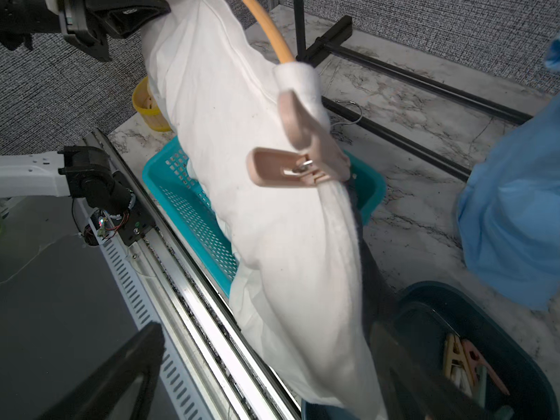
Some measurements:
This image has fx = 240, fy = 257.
Measured from the camera, the dark blue bin at (530,366) is 10.6 inches away.
The camera's distance to the point at (503,116) is greater than its distance to the point at (216,33) by 11.6 inches.
The dark blue bin at (530,366) and the point at (246,123) sit about 14.7 inches from each other.
The camera's distance to the point at (57,180) comes out to 14.7 inches.
The point at (140,175) sits 22.0 inches from the camera.
Between the point at (183,146) and the point at (246,123), the one that comes first in depth is the point at (246,123).
